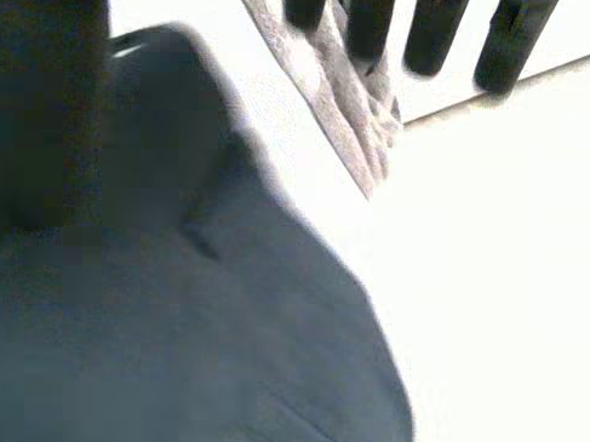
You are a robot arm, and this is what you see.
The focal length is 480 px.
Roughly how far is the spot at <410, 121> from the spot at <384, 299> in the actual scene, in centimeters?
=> Looks like 46.8 centimeters.
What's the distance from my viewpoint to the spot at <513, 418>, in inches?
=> Depth: 22.0 inches.
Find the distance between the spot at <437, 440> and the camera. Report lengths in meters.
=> Somewhere near 0.586 meters.
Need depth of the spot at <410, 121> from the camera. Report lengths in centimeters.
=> About 91.0 centimeters.
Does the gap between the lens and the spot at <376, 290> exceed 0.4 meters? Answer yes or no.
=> yes
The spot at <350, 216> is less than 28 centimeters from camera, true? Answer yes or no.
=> no
